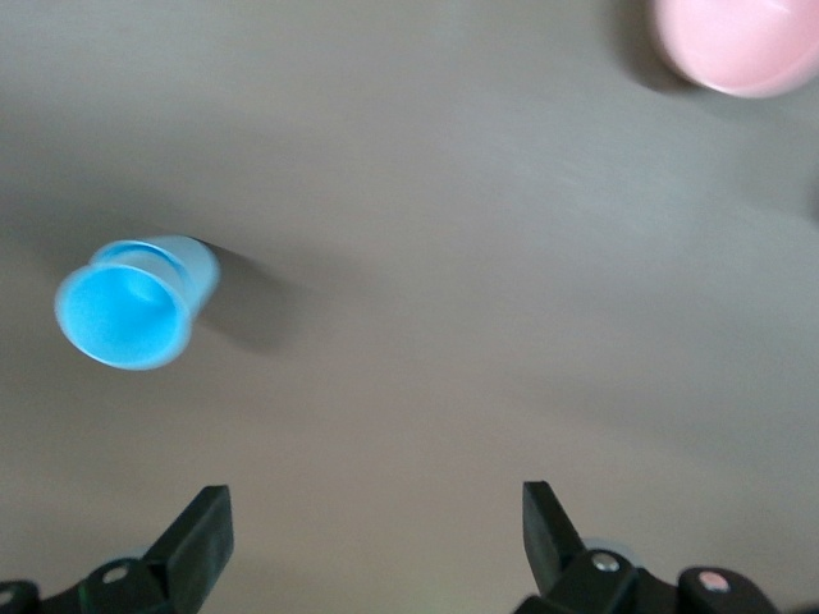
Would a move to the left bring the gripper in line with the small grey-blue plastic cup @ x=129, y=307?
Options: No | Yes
Yes
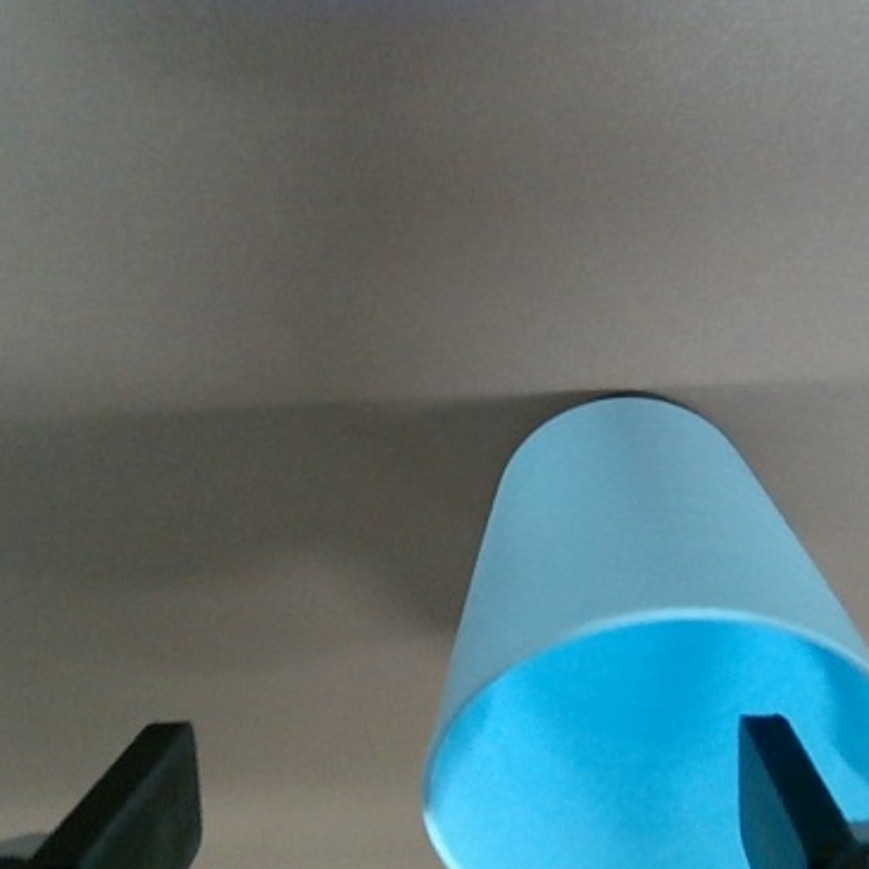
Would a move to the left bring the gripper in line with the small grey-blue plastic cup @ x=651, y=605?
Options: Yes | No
No
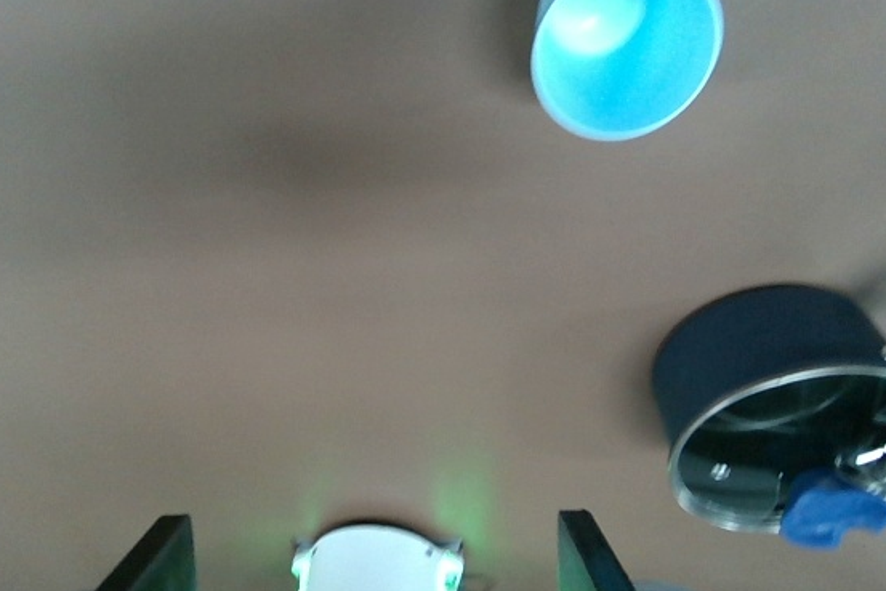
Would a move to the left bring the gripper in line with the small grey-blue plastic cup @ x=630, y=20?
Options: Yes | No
No
